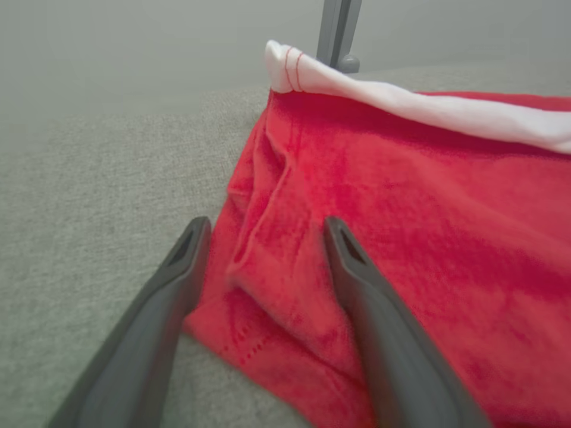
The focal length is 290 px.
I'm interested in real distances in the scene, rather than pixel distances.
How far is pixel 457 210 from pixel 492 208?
0.022 m

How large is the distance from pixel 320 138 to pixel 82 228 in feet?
0.340

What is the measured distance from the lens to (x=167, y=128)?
14.0 centimetres

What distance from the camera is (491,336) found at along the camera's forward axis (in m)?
0.085

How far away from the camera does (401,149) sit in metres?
0.128

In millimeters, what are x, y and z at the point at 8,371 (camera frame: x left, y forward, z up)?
(74, 72, -42)

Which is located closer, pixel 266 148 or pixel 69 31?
pixel 266 148

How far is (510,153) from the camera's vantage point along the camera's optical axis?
13.5 cm

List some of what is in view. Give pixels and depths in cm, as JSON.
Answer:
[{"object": "shorts", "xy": [430, 237], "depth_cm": 10.2}]

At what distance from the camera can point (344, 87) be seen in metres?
0.134

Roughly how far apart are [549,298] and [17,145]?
22.9 centimetres

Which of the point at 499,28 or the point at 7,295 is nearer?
the point at 7,295

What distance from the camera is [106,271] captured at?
9.0 centimetres

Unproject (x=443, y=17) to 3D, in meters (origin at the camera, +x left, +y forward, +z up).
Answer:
(-0.264, 0.474, 0.329)

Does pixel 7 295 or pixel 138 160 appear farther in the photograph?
pixel 138 160

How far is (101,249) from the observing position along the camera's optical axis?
0.095m

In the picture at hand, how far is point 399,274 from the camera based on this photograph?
96 mm

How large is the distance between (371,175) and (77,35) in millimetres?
446
